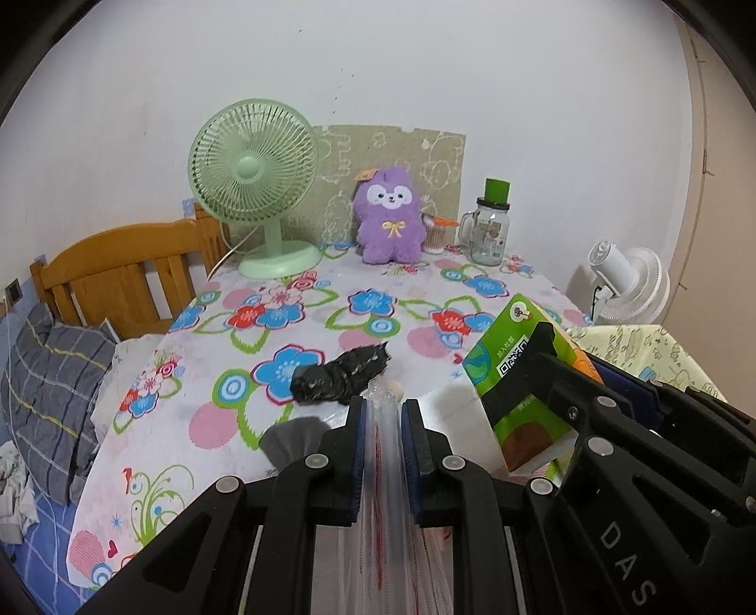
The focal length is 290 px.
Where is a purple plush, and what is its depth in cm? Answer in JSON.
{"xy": [387, 201], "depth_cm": 53.3}
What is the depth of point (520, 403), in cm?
11.9
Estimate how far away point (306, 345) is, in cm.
35.0
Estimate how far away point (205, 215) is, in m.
0.534
